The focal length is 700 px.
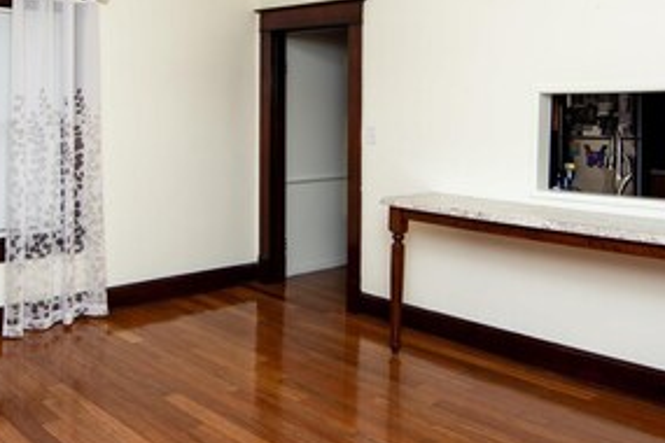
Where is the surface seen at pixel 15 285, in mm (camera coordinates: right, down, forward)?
(-1976, 390, 4294)

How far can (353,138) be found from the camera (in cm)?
502

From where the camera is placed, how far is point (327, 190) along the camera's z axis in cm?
634

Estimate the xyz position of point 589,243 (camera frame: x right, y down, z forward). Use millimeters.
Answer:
(1192, 80, 3506)

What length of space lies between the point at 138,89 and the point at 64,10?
32.1 inches

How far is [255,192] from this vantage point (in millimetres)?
5825

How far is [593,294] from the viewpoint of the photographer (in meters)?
4.02

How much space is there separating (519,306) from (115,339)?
2425 millimetres

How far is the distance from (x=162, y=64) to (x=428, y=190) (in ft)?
7.02

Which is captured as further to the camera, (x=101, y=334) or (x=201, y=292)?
(x=201, y=292)

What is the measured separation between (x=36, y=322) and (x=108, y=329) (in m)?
0.45

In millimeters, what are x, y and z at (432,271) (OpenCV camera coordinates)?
(623, 294, 4702)

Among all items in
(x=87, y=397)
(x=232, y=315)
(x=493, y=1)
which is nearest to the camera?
(x=87, y=397)

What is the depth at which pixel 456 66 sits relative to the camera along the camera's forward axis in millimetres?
4410

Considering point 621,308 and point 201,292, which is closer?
point 621,308

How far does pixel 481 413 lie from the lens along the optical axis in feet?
11.8

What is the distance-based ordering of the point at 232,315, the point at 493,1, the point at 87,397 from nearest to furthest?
the point at 87,397
the point at 493,1
the point at 232,315

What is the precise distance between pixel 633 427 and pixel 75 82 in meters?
3.70

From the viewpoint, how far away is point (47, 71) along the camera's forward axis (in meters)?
4.30

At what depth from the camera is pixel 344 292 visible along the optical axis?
563 centimetres

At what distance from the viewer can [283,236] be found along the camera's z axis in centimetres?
588

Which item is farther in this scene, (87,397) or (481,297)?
(481,297)

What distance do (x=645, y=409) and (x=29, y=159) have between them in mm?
3681
